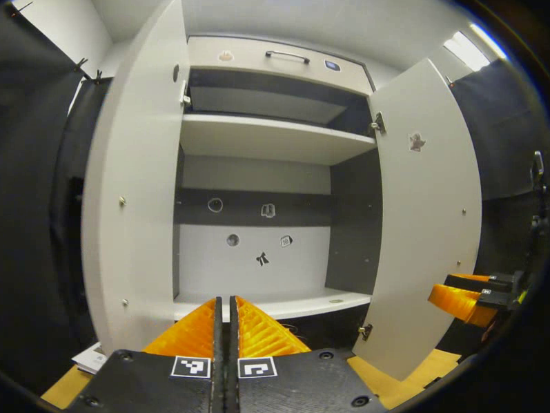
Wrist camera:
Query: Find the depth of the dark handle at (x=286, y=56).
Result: 40.3cm
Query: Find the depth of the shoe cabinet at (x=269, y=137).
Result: 44.8cm
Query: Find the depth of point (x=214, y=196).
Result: 60.5cm
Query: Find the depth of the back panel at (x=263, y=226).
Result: 65.1cm
